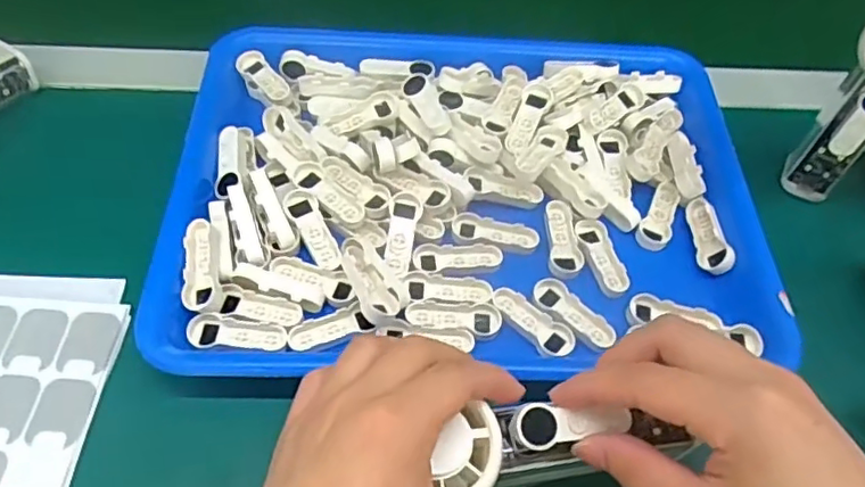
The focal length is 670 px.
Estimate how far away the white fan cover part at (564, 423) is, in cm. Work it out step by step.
Edges: (508, 427), (630, 427)
Physical size: about 5.1 cm
Size in pixels = 630 - 508 = 122 px
Distance = focal length * physical size / size in pixels = 670 * 5.1 / 122 = 28.0 cm
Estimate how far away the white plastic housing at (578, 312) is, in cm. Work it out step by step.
Edges: (537, 282), (611, 345)
Physical size: about 5.3 cm
Size in pixels = sqrt((611 - 537)^2 + (345 - 282)^2) = 97 px
Distance = focal length * physical size / size in pixels = 670 * 5.3 / 97 = 36.6 cm
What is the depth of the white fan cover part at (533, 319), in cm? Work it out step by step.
Edges: (493, 294), (573, 350)
Physical size: about 5.3 cm
Size in pixels = sqrt((573 - 493)^2 + (350 - 294)^2) = 98 px
Distance = focal length * physical size / size in pixels = 670 * 5.3 / 98 = 36.2 cm
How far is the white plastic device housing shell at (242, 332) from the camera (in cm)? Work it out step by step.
Edges: (186, 330), (287, 334)
Physical size: about 5.3 cm
Size in pixels = sqrt((287 - 186)^2 + (334 - 330)^2) = 101 px
Distance = focal length * physical size / size in pixels = 670 * 5.3 / 101 = 35.2 cm
